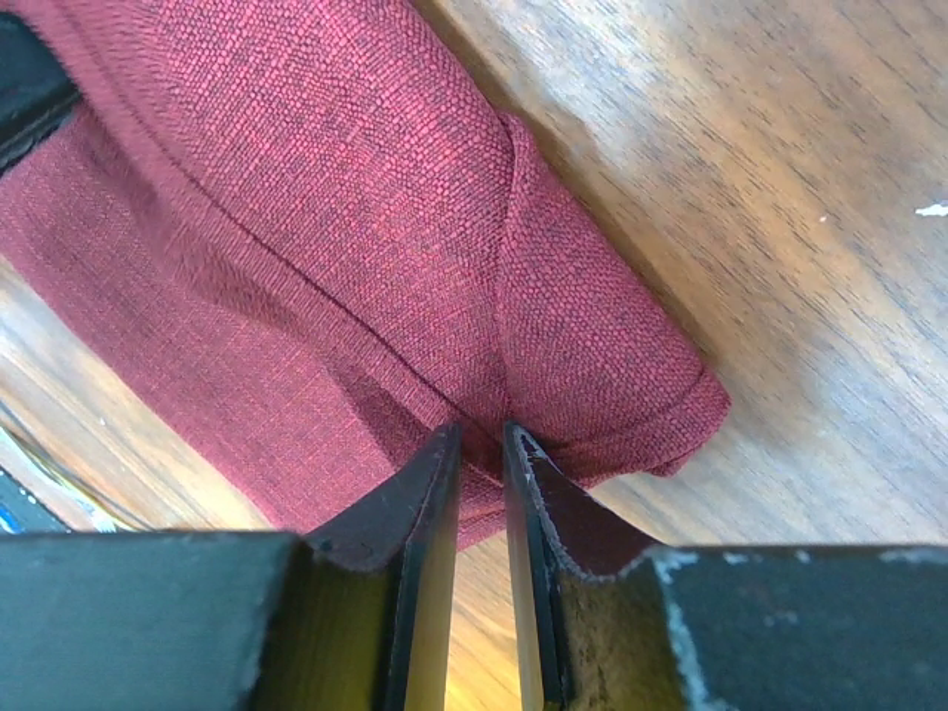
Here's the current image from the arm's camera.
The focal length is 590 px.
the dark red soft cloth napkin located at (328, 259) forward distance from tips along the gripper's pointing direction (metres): 0.023
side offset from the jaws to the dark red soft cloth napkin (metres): left by 0.035
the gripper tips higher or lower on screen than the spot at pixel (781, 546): higher
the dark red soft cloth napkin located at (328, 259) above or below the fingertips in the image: above
